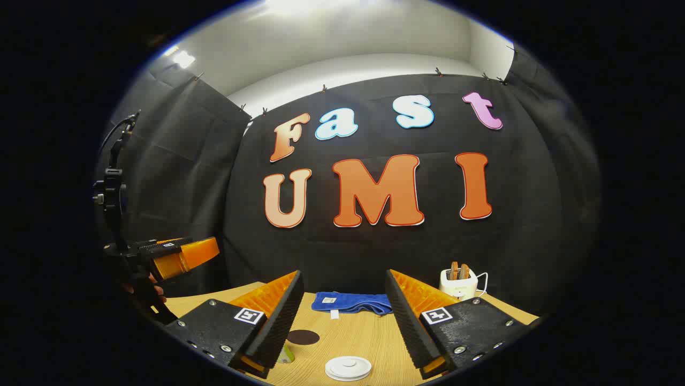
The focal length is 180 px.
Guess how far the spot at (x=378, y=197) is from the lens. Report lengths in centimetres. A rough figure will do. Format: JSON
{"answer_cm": 66}
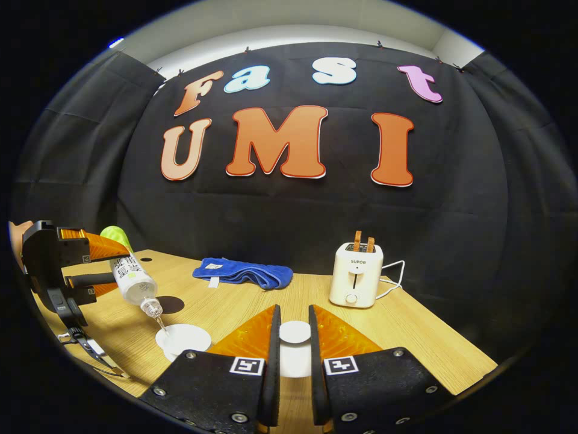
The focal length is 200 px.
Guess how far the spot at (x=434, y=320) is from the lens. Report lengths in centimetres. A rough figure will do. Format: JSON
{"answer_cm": 29}
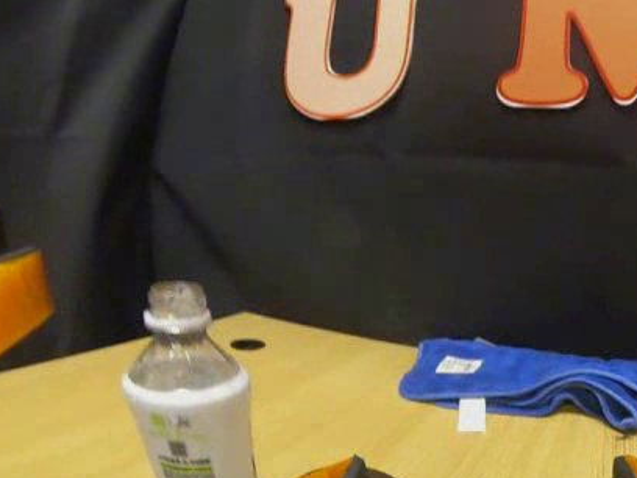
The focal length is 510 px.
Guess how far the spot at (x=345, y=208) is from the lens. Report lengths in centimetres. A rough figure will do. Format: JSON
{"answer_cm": 75}
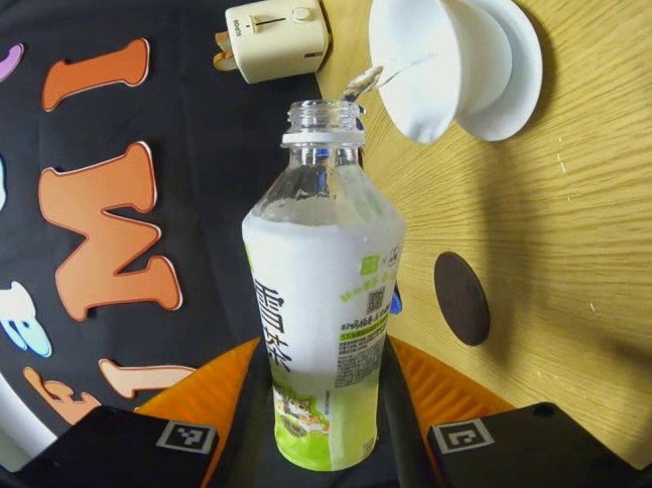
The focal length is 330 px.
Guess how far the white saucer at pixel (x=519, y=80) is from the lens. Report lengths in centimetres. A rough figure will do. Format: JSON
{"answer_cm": 9}
